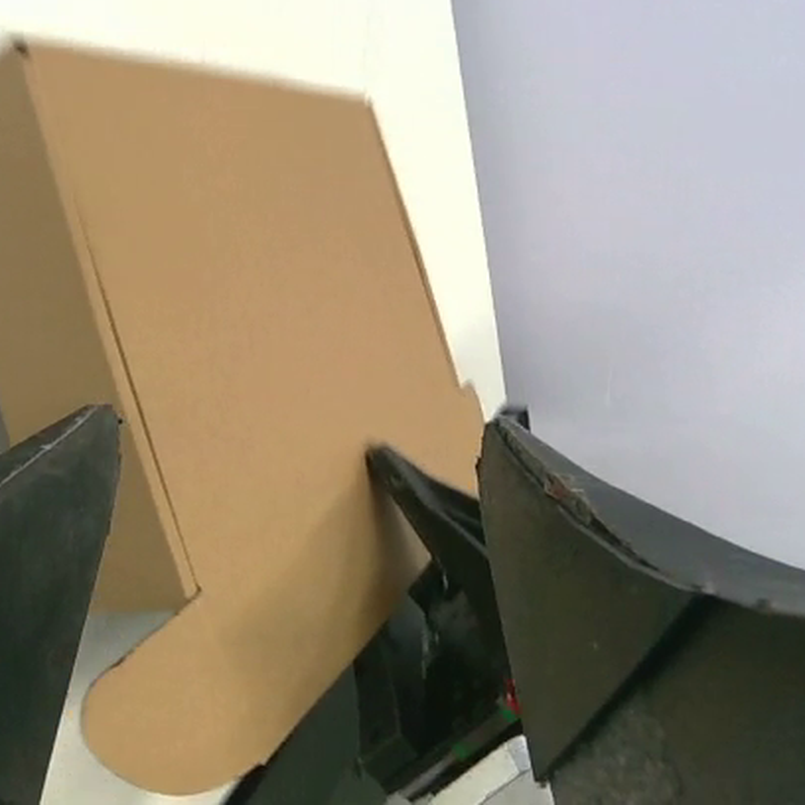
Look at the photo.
jaw tips to the plain brown cardboard paper box at (182, 247) forward along the approach axis: 0.117 metres.
the plain brown cardboard paper box at (182, 247) left/right of gripper: Left.
